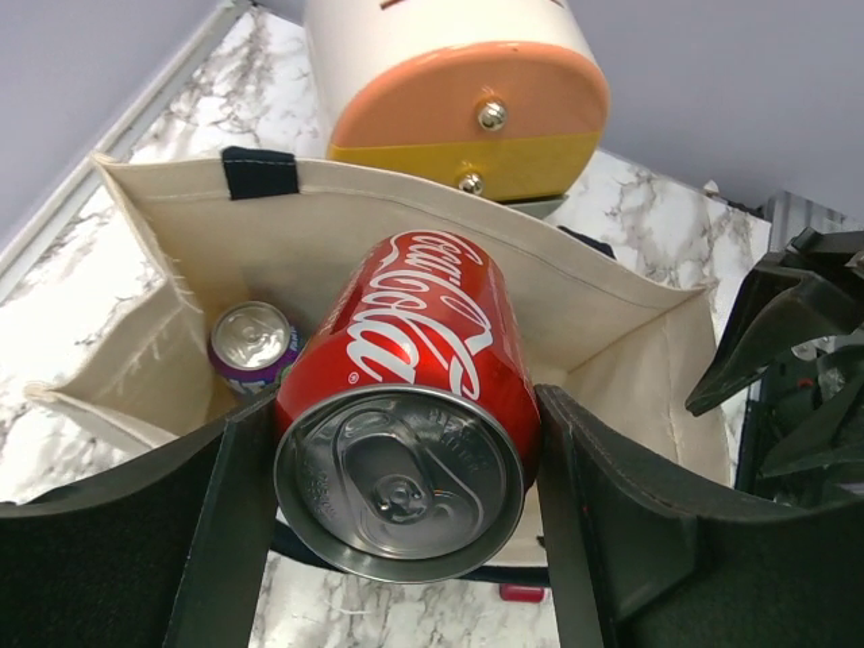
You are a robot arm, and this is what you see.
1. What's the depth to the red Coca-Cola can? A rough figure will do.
4 inches
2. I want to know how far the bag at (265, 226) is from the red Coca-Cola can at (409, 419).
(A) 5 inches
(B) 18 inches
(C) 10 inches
C
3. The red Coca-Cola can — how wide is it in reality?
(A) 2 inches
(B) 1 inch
A
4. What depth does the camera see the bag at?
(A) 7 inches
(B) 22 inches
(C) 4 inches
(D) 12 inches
D
